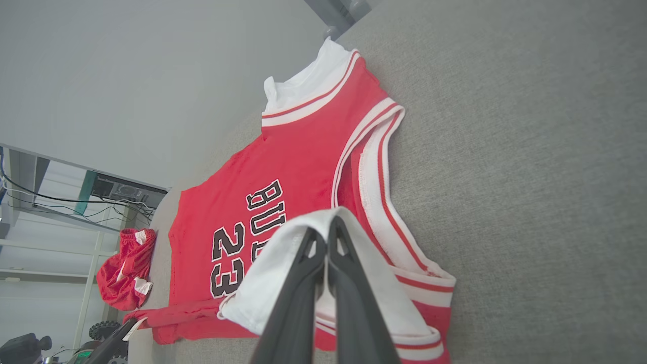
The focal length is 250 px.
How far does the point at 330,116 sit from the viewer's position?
23.4cm

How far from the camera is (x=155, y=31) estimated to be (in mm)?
514

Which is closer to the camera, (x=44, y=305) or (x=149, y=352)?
(x=149, y=352)

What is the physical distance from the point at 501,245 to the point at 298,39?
0.591 meters

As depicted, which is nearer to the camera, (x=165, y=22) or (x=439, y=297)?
(x=439, y=297)

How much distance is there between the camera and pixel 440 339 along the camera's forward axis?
13.4 cm

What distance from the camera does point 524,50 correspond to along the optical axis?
0.151 metres

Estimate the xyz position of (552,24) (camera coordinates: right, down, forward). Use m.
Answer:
(0.140, -0.109, 0.145)

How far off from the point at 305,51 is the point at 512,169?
574 millimetres

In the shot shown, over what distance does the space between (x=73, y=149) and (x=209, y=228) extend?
857 mm

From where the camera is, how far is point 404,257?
0.157 m

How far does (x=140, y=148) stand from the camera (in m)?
0.839

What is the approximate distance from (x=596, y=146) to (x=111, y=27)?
770 millimetres

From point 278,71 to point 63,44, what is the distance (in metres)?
0.470

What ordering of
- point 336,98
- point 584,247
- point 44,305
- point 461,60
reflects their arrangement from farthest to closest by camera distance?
point 44,305 → point 336,98 → point 461,60 → point 584,247

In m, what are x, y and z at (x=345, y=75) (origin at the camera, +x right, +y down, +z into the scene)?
(0.019, -0.116, 0.228)

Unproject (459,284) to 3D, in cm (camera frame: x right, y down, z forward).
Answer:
(7.6, 4.6, 13.9)

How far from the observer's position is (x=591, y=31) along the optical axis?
0.130 metres

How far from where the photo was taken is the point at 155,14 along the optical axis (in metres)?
0.484

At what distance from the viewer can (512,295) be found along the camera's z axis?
123 mm

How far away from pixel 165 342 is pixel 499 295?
431mm

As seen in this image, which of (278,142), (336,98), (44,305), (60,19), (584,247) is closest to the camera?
(584,247)
